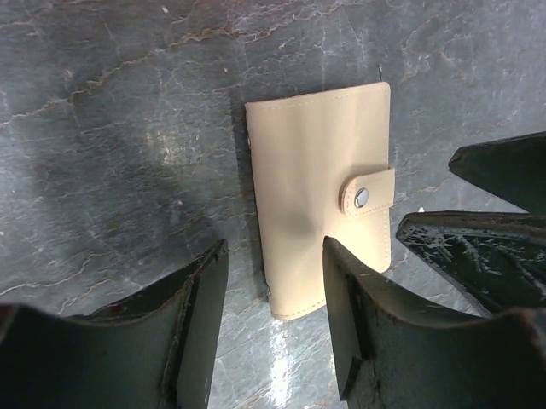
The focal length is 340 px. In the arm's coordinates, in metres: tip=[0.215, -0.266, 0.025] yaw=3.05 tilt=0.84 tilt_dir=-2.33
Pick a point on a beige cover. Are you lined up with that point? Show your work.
Beige cover: pixel (319, 144)
Where the gripper would land if lowered vertically: (266, 246)
Error right in the picture ≈ 0.020 m
Error up in the picture ≈ 0.046 m
Picture right, in the arm's axes = (cos(yaw), sin(yaw)) = (cos(3.05), sin(3.05)) = (-0.996, 0.091)
Picture up, in the arm's axes = (-sin(yaw), cos(yaw)) = (-0.091, -0.996)
Move = error right × picture right + error up × picture up = 0.020 × (-0.996, 0.091) + 0.046 × (-0.091, -0.996) = (-0.024, -0.044) m
New position = tip + move = (0.215, -0.266) + (-0.024, -0.044) = (0.191, -0.310) m
Length of the move = √((-0.024)² + (-0.044)²) = 0.050 m
Lined up (within 0.02 m)? 0.050 ≥ 0.02, so no
